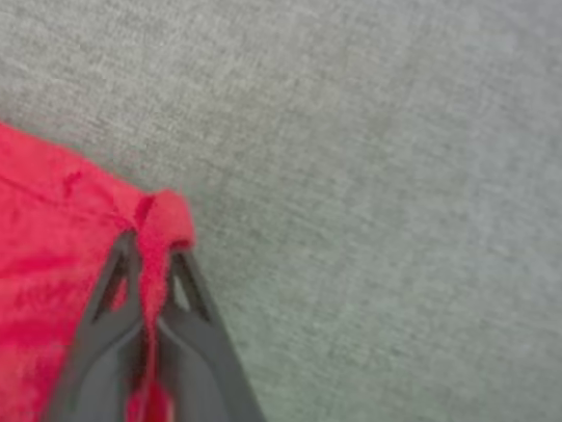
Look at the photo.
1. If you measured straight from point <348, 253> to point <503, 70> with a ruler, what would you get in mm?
64 millimeters.
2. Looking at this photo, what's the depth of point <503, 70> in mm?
149 millimeters.
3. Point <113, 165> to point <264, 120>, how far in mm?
38 millimeters.
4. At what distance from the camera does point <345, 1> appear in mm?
136 millimeters.
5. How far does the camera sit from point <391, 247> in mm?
136 millimeters.
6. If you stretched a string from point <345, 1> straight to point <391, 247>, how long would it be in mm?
63 millimeters.
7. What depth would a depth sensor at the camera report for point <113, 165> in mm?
114 millimeters.
